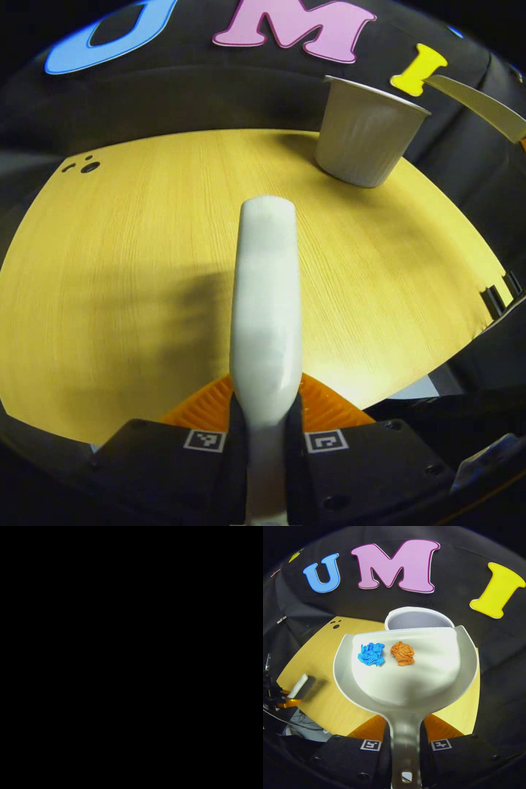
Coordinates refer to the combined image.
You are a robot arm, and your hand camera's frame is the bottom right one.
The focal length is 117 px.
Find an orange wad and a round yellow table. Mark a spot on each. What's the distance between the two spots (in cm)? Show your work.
Orange wad: pixel (403, 653), depth ≈ 16.0 cm
Round yellow table: pixel (323, 697), depth ≈ 29.1 cm
Difference across the image ≈ 29.7 cm
Depth difference = 29.1 − 16.0 = 13.1 cm
Distance = √(difference across the image² + depth difference²) = √(29.7² + 13.1²) = 32.5 cm
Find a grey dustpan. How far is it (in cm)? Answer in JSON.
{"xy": [422, 672], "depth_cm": 15.4}
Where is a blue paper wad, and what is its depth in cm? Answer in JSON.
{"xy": [371, 653], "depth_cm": 16.4}
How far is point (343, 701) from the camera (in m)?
0.292
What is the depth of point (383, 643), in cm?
17.3
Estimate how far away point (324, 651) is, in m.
0.406
